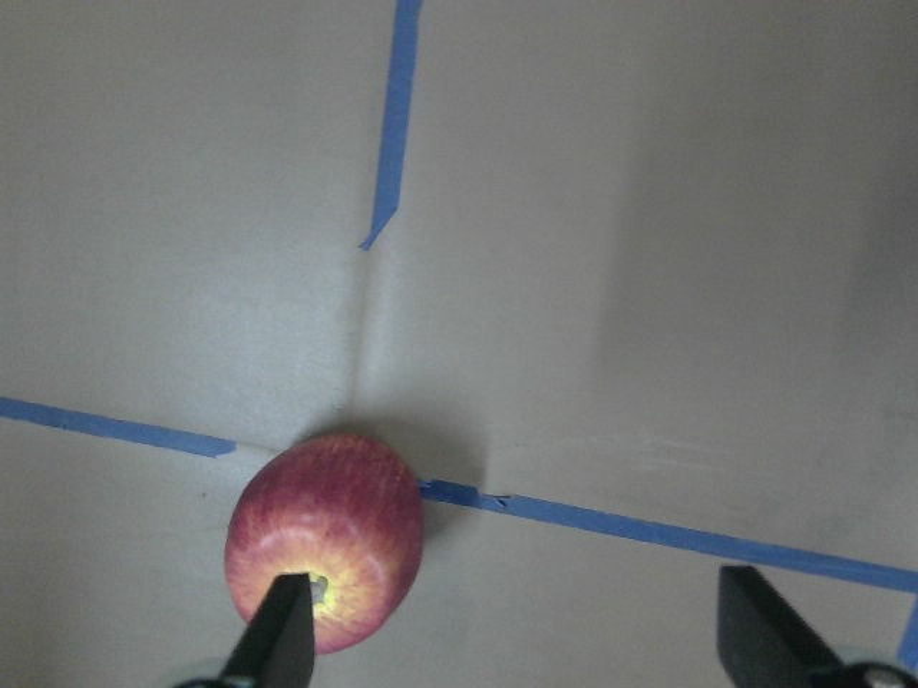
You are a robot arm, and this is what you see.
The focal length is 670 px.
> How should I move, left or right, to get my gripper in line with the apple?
Easy: left.
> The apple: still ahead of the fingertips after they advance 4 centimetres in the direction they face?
Yes
